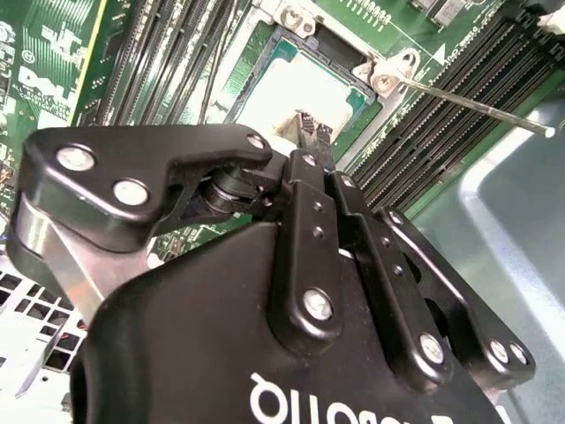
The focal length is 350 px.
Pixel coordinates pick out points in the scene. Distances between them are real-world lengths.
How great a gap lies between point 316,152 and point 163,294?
9.5 centimetres

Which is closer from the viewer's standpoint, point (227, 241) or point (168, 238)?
point (227, 241)

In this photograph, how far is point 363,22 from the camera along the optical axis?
139mm

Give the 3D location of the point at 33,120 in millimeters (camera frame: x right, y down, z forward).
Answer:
(-120, -44, 168)

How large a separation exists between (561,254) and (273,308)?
119 mm

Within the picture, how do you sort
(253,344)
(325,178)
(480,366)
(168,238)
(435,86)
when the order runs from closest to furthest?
(253,344)
(480,366)
(325,178)
(435,86)
(168,238)

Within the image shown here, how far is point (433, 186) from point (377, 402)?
5.58 inches

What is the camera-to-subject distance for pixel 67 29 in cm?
14.3

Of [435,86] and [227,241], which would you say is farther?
[435,86]

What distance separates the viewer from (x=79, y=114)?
136mm

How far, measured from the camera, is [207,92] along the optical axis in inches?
6.10

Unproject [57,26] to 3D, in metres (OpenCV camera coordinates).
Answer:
(-0.092, -0.076, 0.143)

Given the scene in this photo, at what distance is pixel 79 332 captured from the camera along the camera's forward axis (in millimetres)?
241

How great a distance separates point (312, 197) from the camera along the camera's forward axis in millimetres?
101

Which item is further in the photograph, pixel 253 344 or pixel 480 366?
pixel 480 366

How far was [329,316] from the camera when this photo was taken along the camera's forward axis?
0.220ft

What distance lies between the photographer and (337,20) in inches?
5.45

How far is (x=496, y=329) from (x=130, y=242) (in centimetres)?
9.9

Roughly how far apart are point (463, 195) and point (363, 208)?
85mm

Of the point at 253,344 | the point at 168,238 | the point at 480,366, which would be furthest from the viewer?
the point at 168,238

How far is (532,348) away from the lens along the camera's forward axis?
4.62 inches

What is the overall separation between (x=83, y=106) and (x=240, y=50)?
0.067 metres

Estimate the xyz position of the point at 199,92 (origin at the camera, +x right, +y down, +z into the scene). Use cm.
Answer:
(-3.6, -5.3, 15.6)
